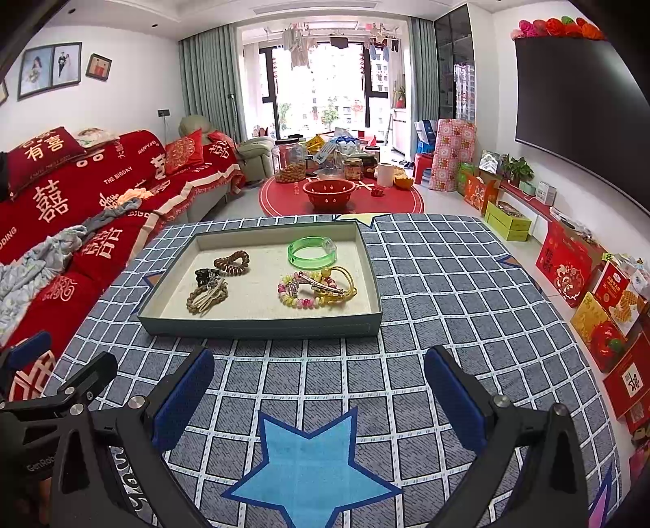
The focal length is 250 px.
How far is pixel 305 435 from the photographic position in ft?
0.58

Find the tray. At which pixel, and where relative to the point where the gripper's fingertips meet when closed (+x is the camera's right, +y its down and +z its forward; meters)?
[260, 327], offset (-0.059, 0.014, 0.115)

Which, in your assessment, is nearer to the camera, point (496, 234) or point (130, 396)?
point (130, 396)

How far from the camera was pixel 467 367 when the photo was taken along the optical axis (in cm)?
20.9

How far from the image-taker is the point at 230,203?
222.2cm

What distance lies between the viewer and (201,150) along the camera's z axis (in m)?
1.80

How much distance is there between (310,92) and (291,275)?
4641 millimetres

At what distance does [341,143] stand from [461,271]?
1125 mm

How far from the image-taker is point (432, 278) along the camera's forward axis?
1.067ft

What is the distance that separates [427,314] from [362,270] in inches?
4.48

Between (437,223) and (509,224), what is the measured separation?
4.848 feet

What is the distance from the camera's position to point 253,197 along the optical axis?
7.541 ft

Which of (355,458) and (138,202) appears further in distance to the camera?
(138,202)

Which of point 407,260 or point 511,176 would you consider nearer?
point 407,260

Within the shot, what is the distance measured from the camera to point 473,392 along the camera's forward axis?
6.6 cm

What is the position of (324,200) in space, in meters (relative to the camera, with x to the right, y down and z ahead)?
(0.020, -0.246, 0.777)

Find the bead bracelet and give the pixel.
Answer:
[299, 299]

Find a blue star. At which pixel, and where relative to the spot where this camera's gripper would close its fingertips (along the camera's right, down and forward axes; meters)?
(309, 467), offset (-0.008, 0.111, 0.023)

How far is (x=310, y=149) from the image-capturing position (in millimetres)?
1403

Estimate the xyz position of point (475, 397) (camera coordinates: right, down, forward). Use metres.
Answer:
(0.052, 0.039, 0.063)
